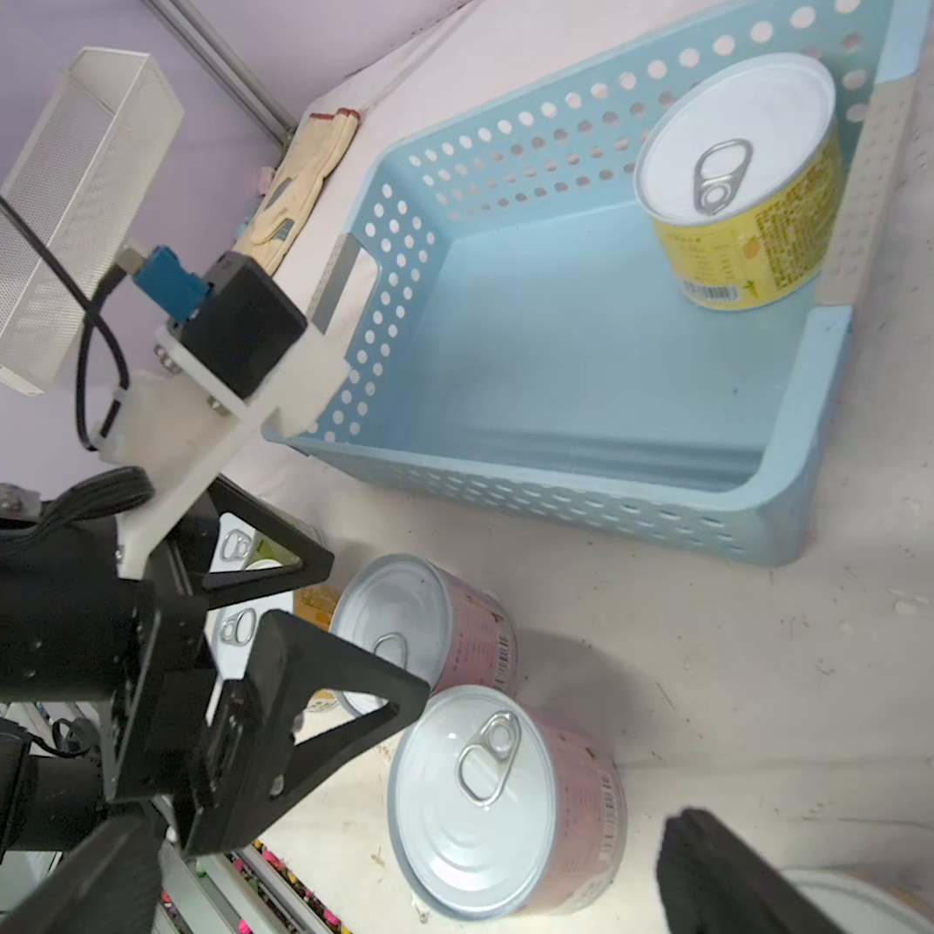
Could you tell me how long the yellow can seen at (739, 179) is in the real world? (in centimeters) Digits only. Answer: 9.4
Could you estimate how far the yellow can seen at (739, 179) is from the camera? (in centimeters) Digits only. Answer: 23.7
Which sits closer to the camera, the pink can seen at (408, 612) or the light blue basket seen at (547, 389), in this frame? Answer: pink can
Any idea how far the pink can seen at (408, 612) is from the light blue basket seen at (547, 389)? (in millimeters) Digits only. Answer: 153
